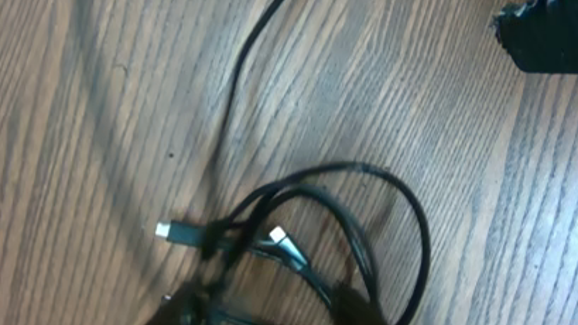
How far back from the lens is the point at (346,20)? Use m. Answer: 0.271m
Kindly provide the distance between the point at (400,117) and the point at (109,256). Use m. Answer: 0.197m
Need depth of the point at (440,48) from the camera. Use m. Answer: 0.270m
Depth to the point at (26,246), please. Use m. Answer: 0.287m
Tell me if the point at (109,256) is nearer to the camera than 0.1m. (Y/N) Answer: N
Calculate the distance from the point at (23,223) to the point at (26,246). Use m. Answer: 0.014m
